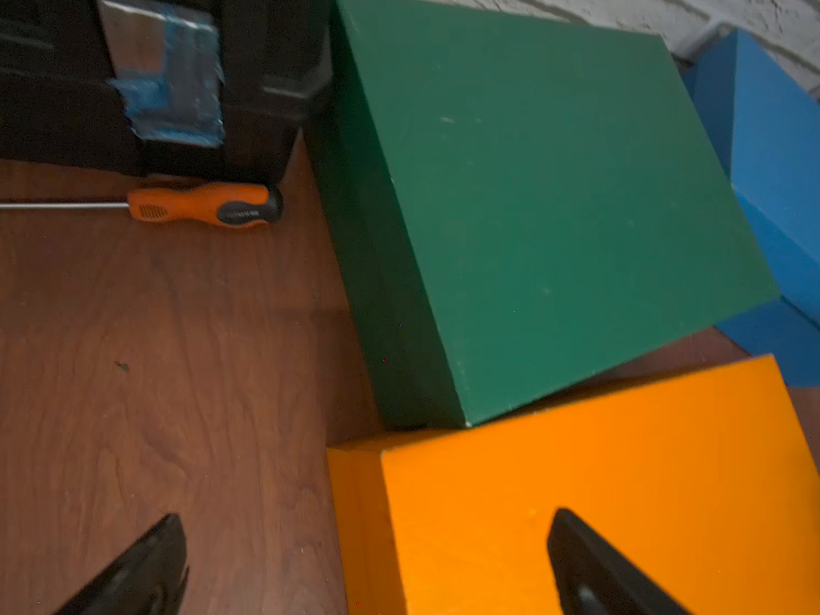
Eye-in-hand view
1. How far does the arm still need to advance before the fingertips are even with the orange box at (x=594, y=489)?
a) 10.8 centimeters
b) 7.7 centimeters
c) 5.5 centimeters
b
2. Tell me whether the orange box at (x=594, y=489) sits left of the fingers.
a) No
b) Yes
a
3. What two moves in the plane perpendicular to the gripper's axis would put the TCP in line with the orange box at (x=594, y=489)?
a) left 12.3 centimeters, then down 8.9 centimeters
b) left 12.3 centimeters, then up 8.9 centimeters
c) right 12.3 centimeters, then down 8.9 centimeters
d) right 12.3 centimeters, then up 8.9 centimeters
c
